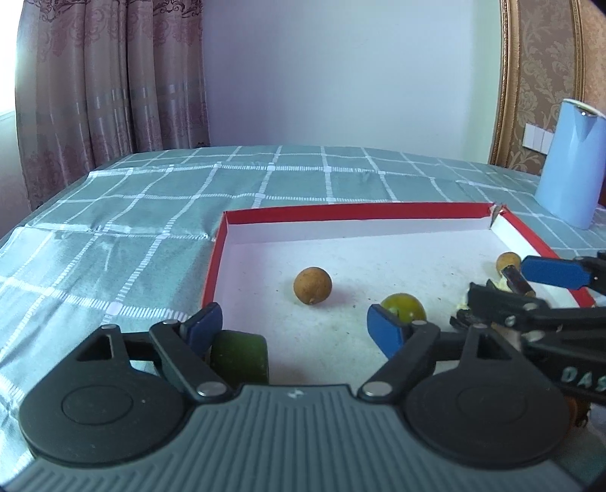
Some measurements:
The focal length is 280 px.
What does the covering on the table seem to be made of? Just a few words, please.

Woven fabric

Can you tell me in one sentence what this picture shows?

A black robot gripper with blue fingertips is in front of a shallow tray holding a few round and green items on a cloth-covered table, with a curtain and a blue jug in the background.

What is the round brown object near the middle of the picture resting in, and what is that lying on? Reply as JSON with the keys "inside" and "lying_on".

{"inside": "shallow white tray with a red rim", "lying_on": "checked tablecloth"}

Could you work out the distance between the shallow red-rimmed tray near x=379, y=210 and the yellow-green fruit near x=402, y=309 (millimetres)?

140 millimeters

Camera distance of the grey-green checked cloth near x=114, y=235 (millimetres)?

275 millimeters

